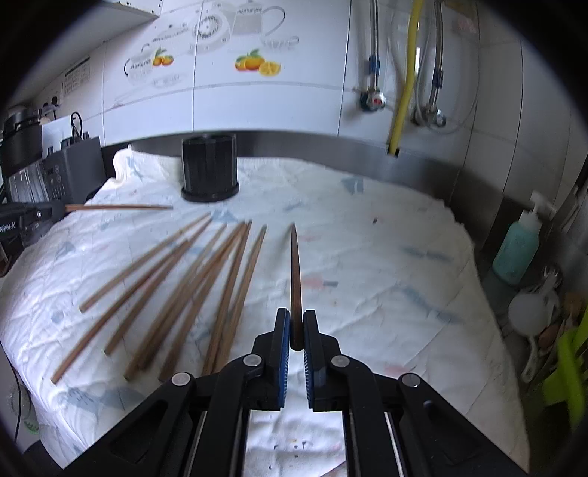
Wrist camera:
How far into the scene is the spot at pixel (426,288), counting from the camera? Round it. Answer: Looks like 23cm.
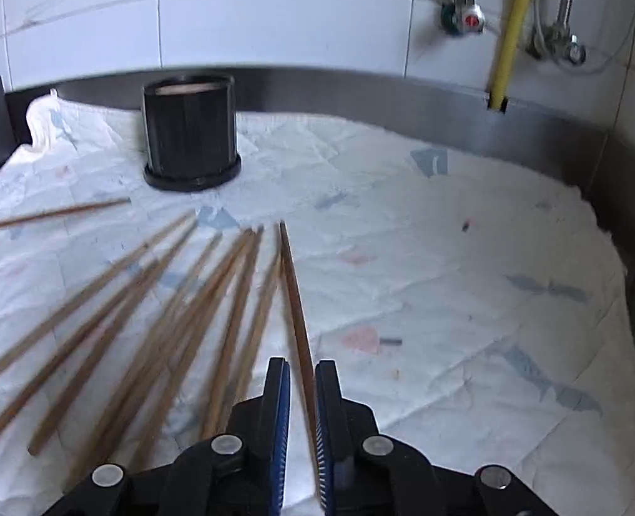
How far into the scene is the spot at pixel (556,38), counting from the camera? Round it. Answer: Looks like 33cm.
